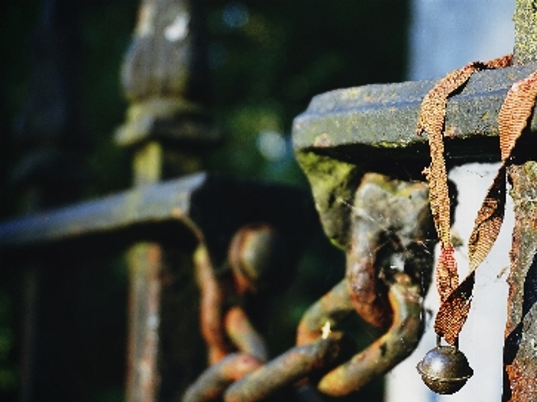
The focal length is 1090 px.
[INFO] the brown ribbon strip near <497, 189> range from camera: 28.2 centimeters.
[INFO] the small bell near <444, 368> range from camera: 28.2 centimeters.
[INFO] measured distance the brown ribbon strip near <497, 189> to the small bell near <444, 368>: 4.8 centimeters.
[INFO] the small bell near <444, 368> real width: 1.2 centimeters.
